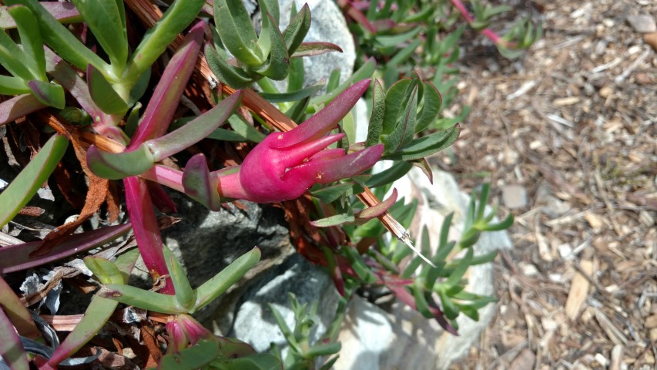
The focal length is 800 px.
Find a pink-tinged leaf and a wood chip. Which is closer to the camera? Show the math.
Pink-tinged leaf: pixel (169, 89), depth ≈ 35.5 cm
Wood chip: pixel (578, 290), depth ≈ 64.7 cm
Comparison: 35.5 < 64.7
Answer: pink-tinged leaf
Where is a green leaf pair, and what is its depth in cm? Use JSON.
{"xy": [182, 287], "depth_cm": 33.0}
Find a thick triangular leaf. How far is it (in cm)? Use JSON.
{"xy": [30, 40], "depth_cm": 32.2}
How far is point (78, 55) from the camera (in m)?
0.346
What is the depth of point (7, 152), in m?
0.371
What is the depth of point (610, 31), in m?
0.762
